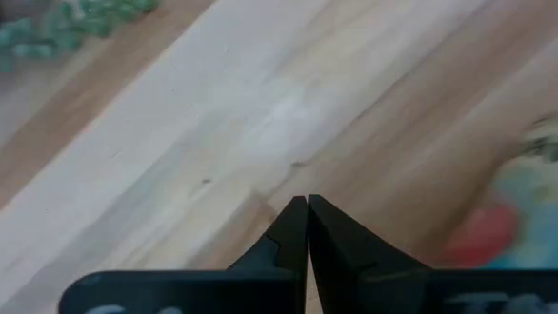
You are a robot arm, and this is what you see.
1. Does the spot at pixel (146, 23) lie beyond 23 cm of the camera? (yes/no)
No.
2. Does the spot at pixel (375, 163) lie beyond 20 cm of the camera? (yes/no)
No.
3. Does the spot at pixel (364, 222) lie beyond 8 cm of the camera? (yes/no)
Yes.
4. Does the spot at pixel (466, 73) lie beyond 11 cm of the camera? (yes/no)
Yes.
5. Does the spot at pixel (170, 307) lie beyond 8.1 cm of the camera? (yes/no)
No.
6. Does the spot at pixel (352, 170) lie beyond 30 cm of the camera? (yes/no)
No.
